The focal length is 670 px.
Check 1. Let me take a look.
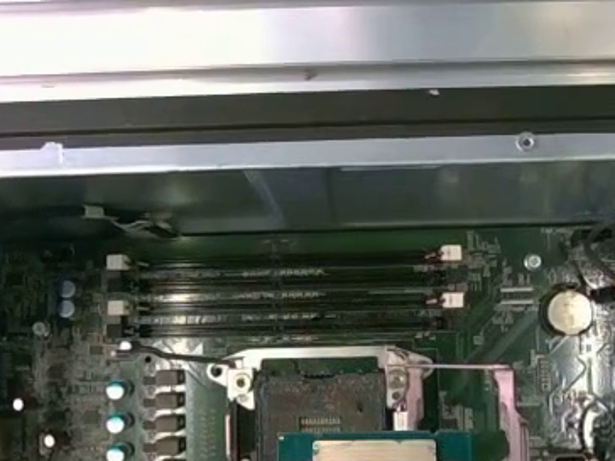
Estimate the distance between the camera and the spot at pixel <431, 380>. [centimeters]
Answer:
30
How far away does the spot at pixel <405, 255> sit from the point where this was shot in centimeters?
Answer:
31
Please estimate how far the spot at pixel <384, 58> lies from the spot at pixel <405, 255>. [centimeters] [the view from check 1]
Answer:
10
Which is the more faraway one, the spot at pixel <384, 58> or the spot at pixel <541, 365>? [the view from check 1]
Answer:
spot at pixel <384, 58>
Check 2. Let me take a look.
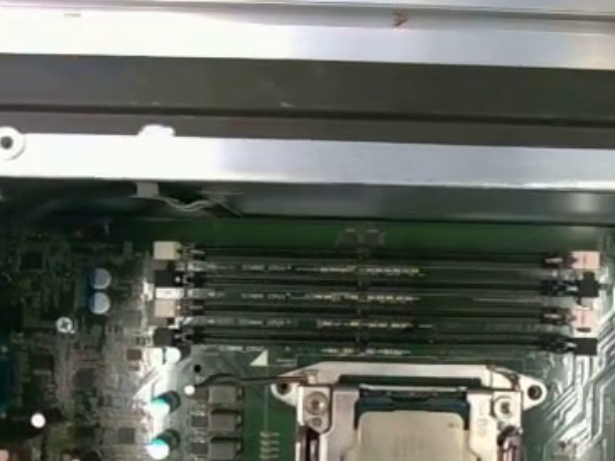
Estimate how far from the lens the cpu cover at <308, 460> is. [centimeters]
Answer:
24
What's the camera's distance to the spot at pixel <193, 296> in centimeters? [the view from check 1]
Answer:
31
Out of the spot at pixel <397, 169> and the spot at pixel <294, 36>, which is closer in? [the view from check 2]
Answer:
spot at pixel <397, 169>
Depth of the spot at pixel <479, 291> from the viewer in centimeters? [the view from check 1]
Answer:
30
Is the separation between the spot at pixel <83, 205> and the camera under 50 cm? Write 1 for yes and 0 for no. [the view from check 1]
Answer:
1
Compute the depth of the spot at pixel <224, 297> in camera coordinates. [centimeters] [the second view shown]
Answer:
25
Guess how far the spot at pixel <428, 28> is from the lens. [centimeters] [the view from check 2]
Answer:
28
